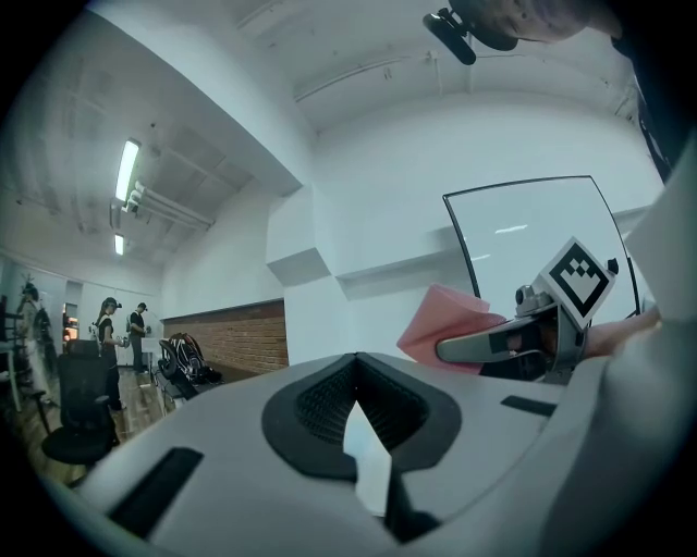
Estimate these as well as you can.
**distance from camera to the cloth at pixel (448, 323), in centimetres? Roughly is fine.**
16

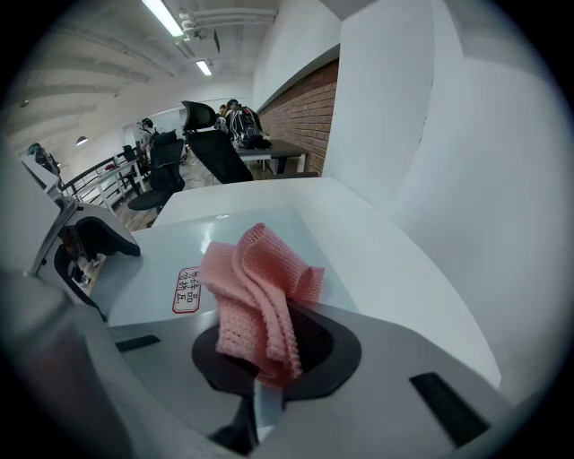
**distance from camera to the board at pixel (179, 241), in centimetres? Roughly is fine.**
16

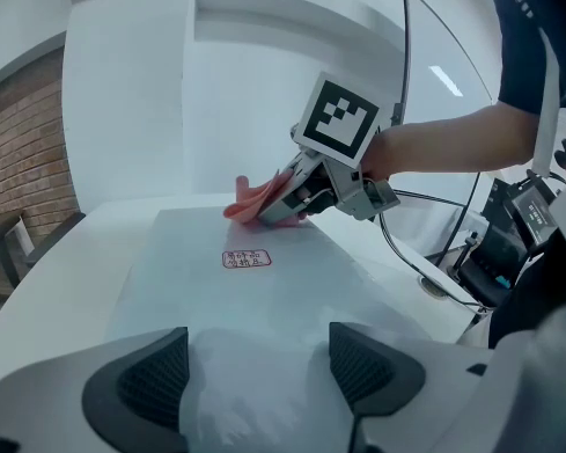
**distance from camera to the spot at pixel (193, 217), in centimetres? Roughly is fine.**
18

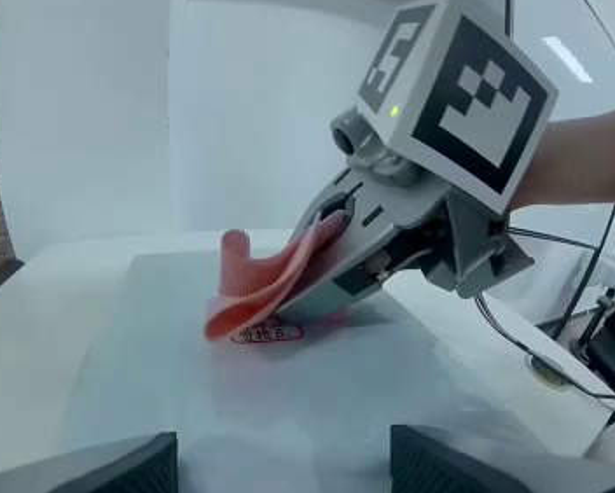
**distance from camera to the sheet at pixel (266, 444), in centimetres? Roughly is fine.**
10

